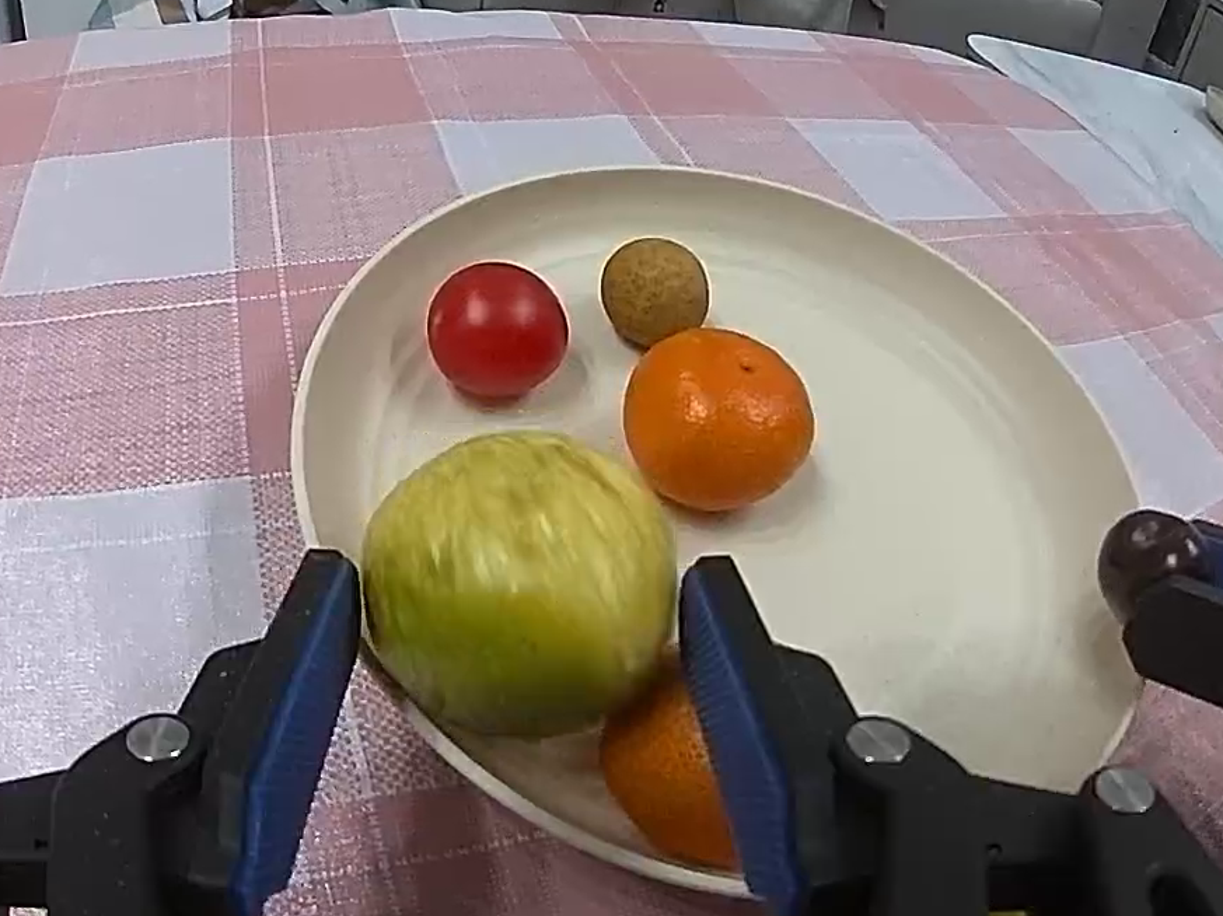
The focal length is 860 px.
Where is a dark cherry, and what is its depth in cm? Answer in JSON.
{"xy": [1152, 544], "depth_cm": 12.3}
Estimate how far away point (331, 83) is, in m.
0.320
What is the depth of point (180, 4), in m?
1.077
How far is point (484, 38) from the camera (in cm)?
36.5
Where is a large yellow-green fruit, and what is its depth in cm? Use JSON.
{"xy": [521, 556], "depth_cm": 10.3}
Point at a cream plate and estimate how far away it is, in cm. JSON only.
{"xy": [933, 544], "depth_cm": 18.5}
